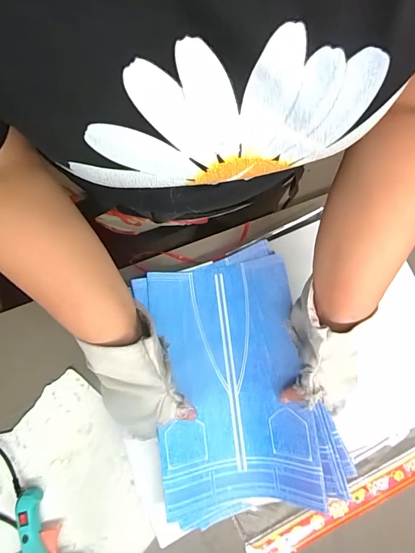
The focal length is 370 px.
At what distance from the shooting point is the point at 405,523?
1.659ft

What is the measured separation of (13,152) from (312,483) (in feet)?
1.431

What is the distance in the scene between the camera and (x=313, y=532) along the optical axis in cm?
46.8

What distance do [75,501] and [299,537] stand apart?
11.09 inches

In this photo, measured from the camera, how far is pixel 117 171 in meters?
0.203

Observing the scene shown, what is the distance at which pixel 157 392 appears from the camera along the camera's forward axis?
14.60 inches

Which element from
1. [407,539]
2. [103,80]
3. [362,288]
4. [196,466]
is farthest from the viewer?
[407,539]

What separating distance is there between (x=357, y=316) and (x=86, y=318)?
24.6 centimetres

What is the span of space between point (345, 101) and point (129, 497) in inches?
18.99

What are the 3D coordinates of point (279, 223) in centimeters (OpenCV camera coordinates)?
(10.4, -7.7, 54.0)

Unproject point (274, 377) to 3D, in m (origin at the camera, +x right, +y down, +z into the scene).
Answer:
(0.079, 0.120, 0.441)

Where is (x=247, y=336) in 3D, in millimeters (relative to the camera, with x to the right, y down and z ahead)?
(51, 75, 466)

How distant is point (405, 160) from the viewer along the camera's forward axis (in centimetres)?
28.9

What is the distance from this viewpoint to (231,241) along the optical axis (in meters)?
0.531

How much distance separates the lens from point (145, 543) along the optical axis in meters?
0.454

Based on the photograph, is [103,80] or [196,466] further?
[196,466]

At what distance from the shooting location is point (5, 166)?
0.280m

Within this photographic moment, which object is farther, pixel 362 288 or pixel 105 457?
pixel 105 457

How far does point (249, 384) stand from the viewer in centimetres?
46.4

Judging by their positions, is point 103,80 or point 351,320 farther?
point 351,320

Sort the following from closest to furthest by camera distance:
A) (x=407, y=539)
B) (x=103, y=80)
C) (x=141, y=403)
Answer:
(x=103, y=80)
(x=141, y=403)
(x=407, y=539)

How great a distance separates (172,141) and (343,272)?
21.7cm

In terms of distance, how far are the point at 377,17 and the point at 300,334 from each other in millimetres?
283
